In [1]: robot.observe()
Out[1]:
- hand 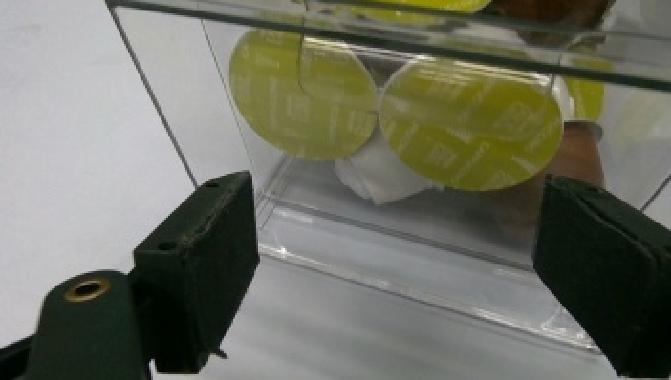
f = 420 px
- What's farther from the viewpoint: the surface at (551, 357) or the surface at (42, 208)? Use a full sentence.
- Given the surface at (551, 357) and the surface at (42, 208), the farther one from the lens is the surface at (42, 208).
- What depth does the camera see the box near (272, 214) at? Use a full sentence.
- In camera coordinates, the box near (272, 214) has a depth of 20 centimeters.
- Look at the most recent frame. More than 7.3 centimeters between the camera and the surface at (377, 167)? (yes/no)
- yes
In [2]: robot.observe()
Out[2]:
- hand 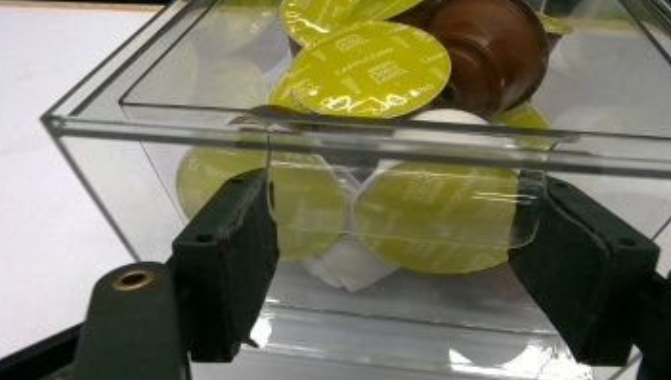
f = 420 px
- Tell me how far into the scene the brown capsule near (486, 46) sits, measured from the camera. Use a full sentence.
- The brown capsule near (486, 46) appears at a camera distance of 14 centimeters.
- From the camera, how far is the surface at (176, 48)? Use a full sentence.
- The surface at (176, 48) appears at a camera distance of 12 centimeters.
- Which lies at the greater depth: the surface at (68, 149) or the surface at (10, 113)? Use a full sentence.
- Looking at the surface at (68, 149) and the surface at (10, 113), the one further back is the surface at (10, 113).
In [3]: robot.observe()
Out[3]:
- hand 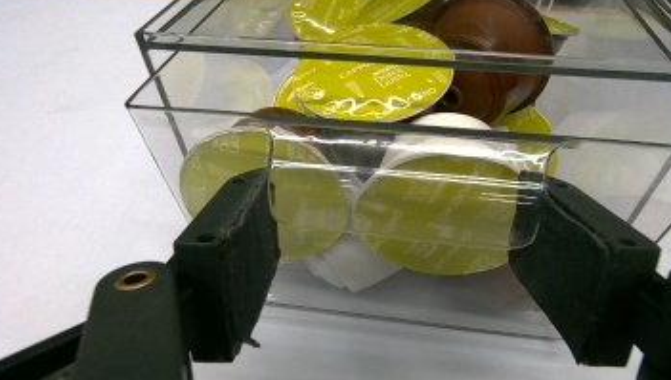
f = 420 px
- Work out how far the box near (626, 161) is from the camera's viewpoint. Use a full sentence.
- The z-distance from the camera to the box near (626, 161) is 8 centimeters.
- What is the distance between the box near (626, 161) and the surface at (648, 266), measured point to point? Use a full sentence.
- distance from the box near (626, 161) to the surface at (648, 266) is roughly 3 centimeters
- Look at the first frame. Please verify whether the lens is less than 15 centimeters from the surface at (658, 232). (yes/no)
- yes
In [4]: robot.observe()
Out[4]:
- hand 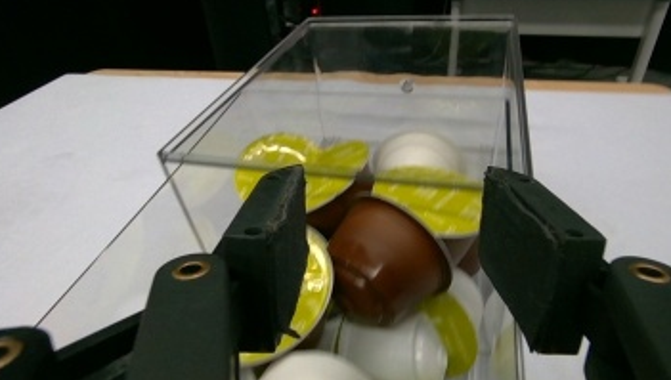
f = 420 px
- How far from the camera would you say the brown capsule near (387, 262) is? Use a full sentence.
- Measured from the camera, the brown capsule near (387, 262) is 15 centimeters away.
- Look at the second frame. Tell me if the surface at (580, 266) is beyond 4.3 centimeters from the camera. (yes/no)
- yes
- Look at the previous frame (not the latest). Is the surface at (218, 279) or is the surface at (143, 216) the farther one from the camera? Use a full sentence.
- Of the surface at (218, 279) and the surface at (143, 216), the one sitting further away is the surface at (143, 216).
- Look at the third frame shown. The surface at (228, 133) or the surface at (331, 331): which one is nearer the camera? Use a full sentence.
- Looking at the surface at (228, 133) and the surface at (331, 331), the camera sits closer to the surface at (228, 133).
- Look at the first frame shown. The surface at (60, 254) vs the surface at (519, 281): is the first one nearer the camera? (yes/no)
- no
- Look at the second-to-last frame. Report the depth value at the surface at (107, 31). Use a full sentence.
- The estimated depth of the surface at (107, 31) from the camera is 39 centimeters.
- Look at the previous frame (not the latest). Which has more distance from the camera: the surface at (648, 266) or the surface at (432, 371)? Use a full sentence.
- Of the surface at (432, 371) and the surface at (648, 266), the more remote from the camera is the surface at (432, 371).
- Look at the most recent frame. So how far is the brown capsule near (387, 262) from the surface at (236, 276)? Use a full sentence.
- A string stretched from the brown capsule near (387, 262) to the surface at (236, 276) would measure 8 centimeters.
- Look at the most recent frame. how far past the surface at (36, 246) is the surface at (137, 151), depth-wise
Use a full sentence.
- Seen from the camera, the surface at (137, 151) lies further off than the surface at (36, 246) by about 9 centimeters.
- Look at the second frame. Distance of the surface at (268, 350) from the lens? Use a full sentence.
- The surface at (268, 350) appears at a camera distance of 17 centimeters.
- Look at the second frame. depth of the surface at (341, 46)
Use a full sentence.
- The distance from the camera to the surface at (341, 46) is 14 centimeters.
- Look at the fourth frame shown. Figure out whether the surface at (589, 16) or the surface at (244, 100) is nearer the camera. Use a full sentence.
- Comparing how far the surface at (244, 100) and the surface at (589, 16) are from the camera, the nearer is the surface at (244, 100).
